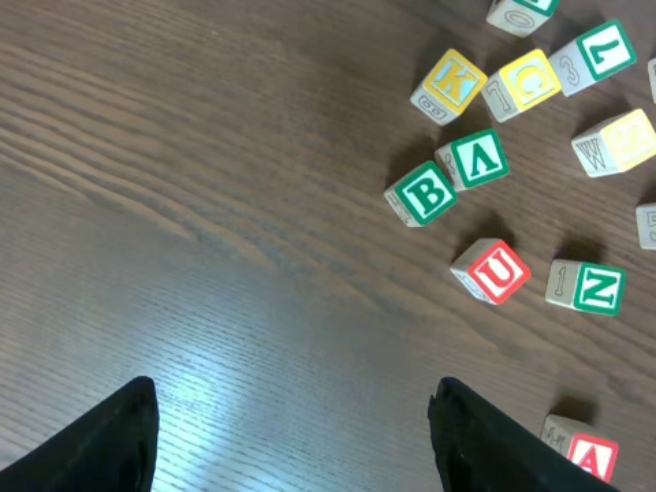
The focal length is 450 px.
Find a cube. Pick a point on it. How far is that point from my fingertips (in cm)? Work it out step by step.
Where the fingertips would meet: pixel (287, 403), depth ~ 9.5 cm
Cube: pixel (450, 86), depth ~ 26.8 cm
Ahead = object depth - fingertip depth = 26.8 - 9.5 = 17.3 cm
Right of the fingertips ~ 9.7 cm
Down from the fingertips ~ -13.1 cm
Distance = sqrt(ahead**2 + right**2 + down**2) = sqrt(17.3**2 + 9.7**2 + (-13.1)**2) = 23.8 cm
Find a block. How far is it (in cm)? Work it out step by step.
Pixel: (524, 84)
Edges: (507, 64), (531, 107)
Apparent size = sqrt((531 - 507)**2 + (107 - 64)**2) = 49 px
Physical size ~ 3.0 cm
Distance = focal length * physical size / apparent size = 450 * 3.0 / 49 = 27.6 cm
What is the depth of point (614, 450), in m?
0.28
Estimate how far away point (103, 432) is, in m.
0.07
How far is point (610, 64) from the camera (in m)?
0.27
